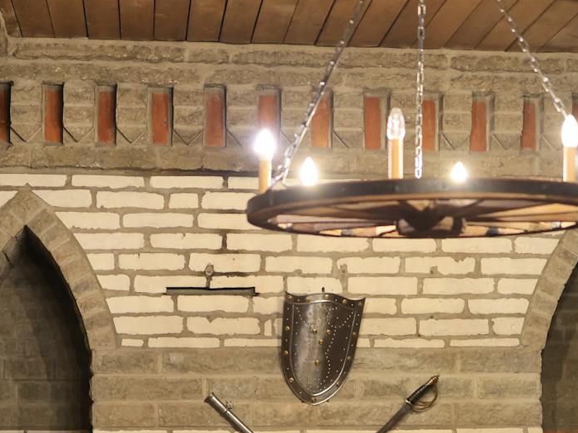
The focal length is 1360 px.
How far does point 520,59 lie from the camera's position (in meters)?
5.52

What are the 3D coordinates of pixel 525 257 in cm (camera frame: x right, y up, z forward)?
(95, -17, 546)

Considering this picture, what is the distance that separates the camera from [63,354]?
18.6ft

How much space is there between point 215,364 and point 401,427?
78cm

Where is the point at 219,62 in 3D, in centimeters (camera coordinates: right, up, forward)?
(-27, 60, 537)

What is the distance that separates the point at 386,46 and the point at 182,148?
90 cm

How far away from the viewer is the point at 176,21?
511cm

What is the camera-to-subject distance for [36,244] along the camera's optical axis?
5504mm

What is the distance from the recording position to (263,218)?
275 cm

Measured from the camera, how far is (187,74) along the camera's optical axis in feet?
17.5

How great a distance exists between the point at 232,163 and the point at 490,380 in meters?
1.34

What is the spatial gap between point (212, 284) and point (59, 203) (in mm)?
674

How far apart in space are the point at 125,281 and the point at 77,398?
25.9 inches

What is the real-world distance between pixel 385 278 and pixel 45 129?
4.75 ft

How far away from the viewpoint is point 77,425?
562 centimetres

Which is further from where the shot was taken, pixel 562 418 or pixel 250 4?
pixel 562 418

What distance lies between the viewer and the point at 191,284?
5.32m

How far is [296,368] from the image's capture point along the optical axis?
525cm

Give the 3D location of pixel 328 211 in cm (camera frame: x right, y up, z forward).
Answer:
(8, 1, 277)
